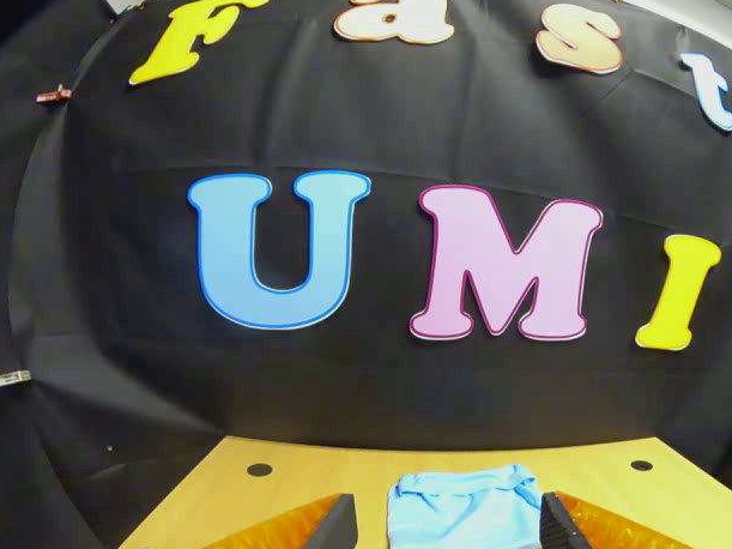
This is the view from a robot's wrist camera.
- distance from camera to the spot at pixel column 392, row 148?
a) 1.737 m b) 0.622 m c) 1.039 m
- b
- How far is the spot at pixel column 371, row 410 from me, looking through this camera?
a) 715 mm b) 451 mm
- a
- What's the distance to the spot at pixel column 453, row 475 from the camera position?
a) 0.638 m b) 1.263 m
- a
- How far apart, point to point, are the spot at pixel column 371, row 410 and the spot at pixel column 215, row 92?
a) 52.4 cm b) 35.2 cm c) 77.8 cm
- c
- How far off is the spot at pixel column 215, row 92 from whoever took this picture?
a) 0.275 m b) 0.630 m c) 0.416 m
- b
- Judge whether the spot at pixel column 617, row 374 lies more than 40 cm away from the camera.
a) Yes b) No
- a
